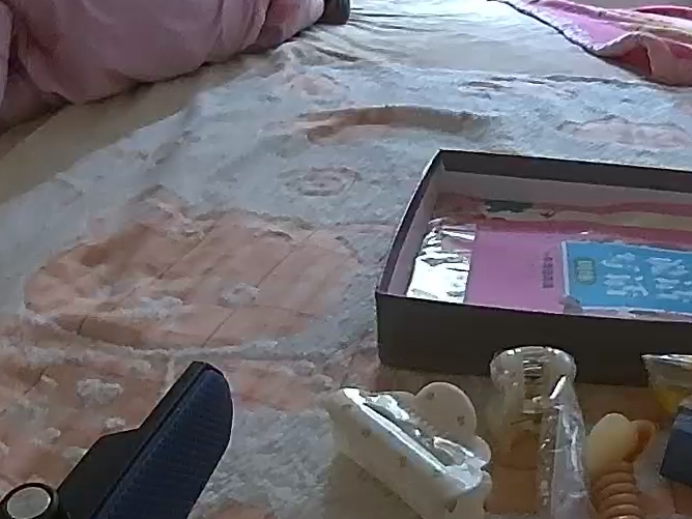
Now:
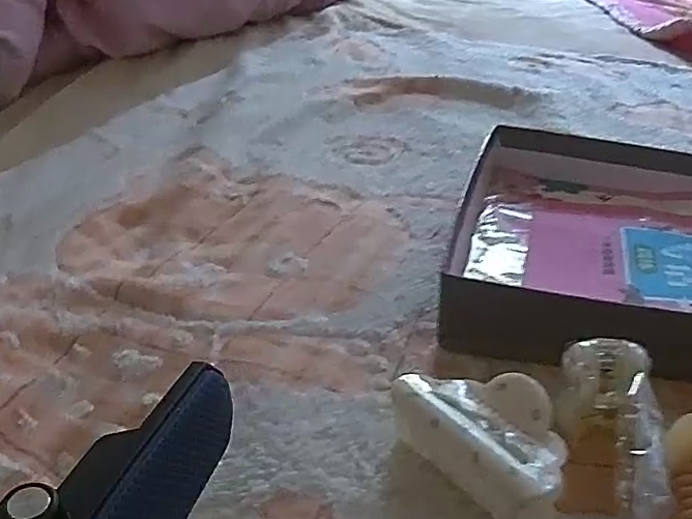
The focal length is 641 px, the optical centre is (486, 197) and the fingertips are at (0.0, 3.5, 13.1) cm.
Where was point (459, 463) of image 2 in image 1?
[390, 470]
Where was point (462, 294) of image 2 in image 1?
[401, 313]
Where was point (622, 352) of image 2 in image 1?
[547, 359]
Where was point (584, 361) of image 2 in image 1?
[510, 369]
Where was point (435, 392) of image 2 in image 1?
[369, 404]
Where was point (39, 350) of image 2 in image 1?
[10, 383]
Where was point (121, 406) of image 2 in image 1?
[85, 432]
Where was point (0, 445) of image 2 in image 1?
out of view
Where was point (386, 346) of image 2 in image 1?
[331, 366]
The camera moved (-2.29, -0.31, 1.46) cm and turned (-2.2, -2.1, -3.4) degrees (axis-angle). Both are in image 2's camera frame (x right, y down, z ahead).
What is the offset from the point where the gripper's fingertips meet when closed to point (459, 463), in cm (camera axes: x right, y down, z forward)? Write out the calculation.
Same point in image 1: (390, 470)
Lens distortion: too large to triangulate
Estimated depth ≈ 20.4 cm
Right of the camera ≈ -0.9 cm
Down from the camera ≈ 9.0 cm
Offset = (right, down, depth) - fingertips = (-0.9, 9.0, 20.4) - (0.0, 3.5, 13.1) = (-0.9, 5.5, 7.3) cm
Is that point where the fingertips would close? no
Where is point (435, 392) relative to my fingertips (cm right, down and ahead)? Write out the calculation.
Same point in image 1: (369, 404)
Lens distortion: too large to triangulate
Estimated depth ≈ 22.4 cm
Right of the camera ≈ -1.8 cm
Down from the camera ≈ 7.0 cm
Offset = (right, down, depth) - fingertips = (-1.8, 7.0, 22.4) - (0.0, 3.5, 13.1) = (-1.8, 3.5, 9.3) cm
Is that point where the fingertips would close? no
